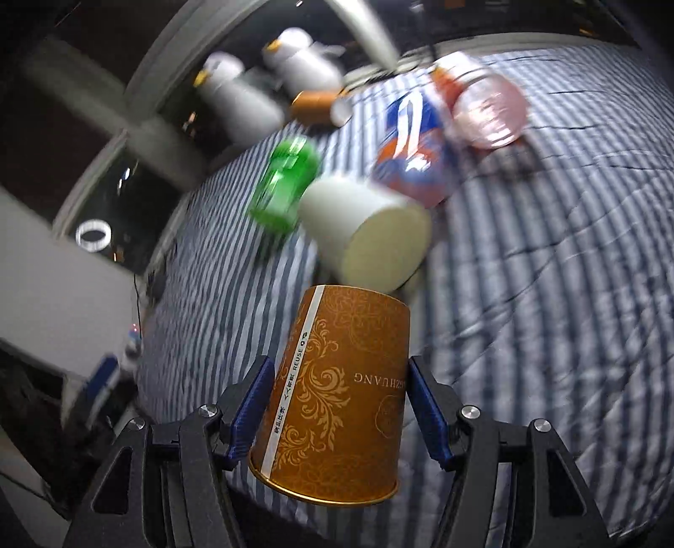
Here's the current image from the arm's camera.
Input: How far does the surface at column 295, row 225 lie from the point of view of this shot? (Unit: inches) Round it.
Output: 12
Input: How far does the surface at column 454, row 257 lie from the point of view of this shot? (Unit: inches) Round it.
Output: 7
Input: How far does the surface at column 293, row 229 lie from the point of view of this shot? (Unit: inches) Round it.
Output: 12
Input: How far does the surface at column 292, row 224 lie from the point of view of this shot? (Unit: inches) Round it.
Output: 12
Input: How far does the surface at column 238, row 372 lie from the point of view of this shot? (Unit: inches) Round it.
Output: 10
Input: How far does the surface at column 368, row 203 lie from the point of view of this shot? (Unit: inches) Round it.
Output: 6
